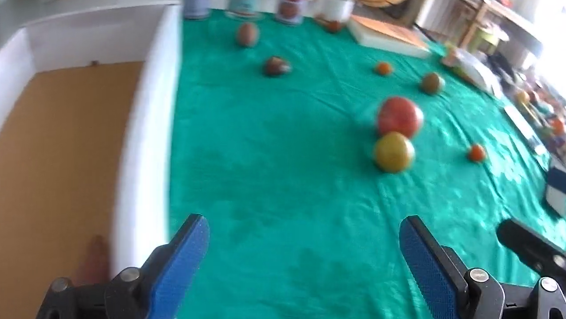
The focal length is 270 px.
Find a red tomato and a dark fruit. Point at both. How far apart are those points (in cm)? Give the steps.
Red tomato: pixel (398, 115), depth ≈ 34.9 cm
Dark fruit: pixel (274, 66), depth ≈ 41.8 cm
Difference in the image plane ≈ 19.0 cm
Depth difference = 41.8 − 34.9 = 6.9 cm
Total distance = √(difference in the image plane² + depth difference²) = √(19.0² + 6.9²) = 20.2 cm
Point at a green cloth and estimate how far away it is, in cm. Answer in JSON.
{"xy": [304, 305], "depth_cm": 21.4}
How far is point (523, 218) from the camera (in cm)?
34.7
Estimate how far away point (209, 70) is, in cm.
40.6
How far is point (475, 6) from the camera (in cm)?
166.5
